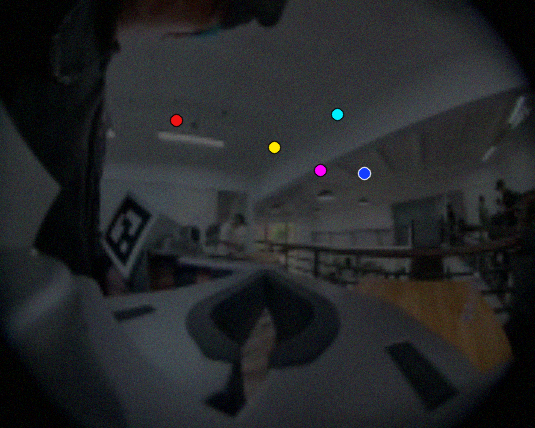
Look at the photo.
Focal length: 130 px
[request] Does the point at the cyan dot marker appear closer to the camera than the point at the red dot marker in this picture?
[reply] yes
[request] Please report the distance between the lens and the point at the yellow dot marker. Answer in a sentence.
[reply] The depth of the point at the yellow dot marker is 289 centimetres.
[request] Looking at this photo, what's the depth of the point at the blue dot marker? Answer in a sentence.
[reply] The distance from the camera to the point at the blue dot marker is 485 centimetres.
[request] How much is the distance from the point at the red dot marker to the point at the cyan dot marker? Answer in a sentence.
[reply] The distance of the point at the red dot marker from the point at the cyan dot marker is about 330 centimetres.
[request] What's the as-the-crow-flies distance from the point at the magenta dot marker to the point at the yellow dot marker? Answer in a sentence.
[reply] The straight-line distance between the point at the magenta dot marker and the point at the yellow dot marker is 155 centimetres.
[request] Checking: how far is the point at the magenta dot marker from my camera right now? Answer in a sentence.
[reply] From the lens, the point at the magenta dot marker is about 183 centimetres away.
